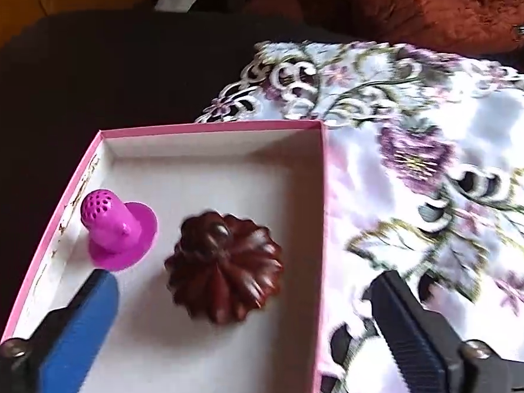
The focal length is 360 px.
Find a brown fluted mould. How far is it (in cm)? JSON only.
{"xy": [224, 275], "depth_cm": 17.9}
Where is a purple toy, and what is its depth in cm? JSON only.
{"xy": [118, 230], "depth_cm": 22.5}
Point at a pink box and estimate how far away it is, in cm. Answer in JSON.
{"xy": [320, 233], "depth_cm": 19.3}
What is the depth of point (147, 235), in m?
0.24
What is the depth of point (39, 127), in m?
0.38
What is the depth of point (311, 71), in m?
0.32
